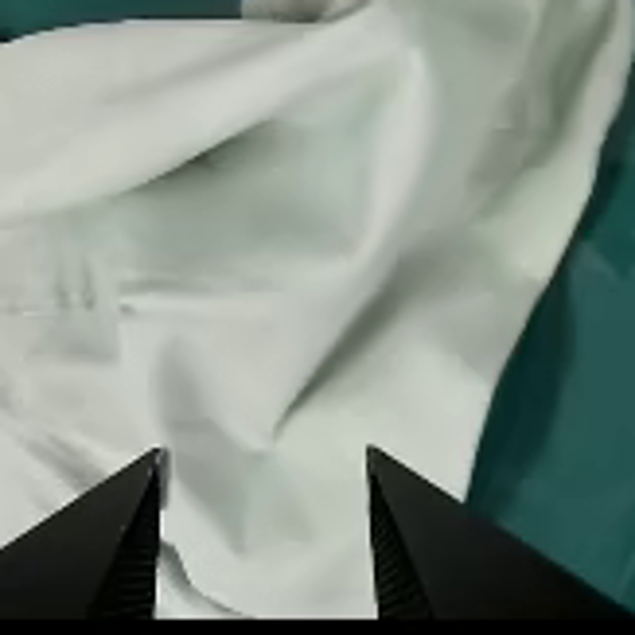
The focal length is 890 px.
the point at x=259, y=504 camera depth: 0.34m
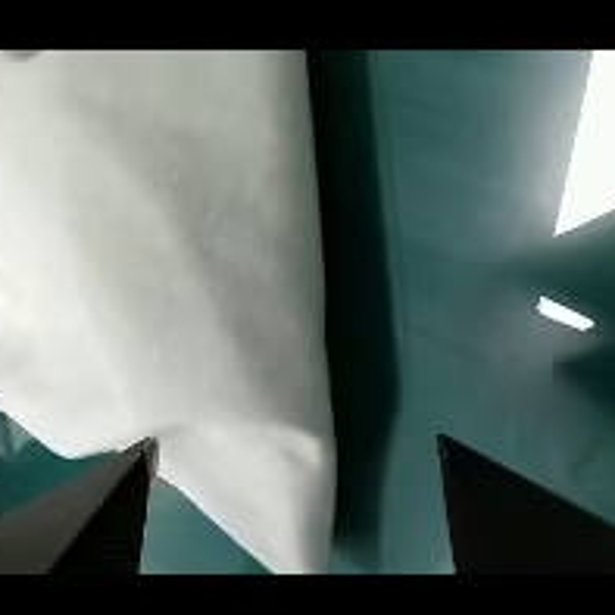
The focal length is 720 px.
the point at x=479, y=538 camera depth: 0.15m
